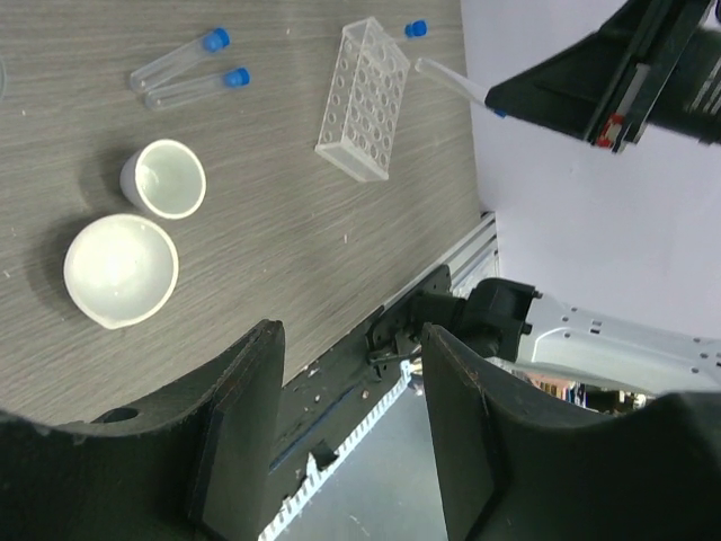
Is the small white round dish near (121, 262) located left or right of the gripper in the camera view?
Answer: left
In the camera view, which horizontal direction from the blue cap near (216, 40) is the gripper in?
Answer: right
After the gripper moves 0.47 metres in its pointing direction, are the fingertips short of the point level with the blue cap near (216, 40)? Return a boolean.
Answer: false
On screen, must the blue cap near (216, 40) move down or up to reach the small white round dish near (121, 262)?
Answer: down
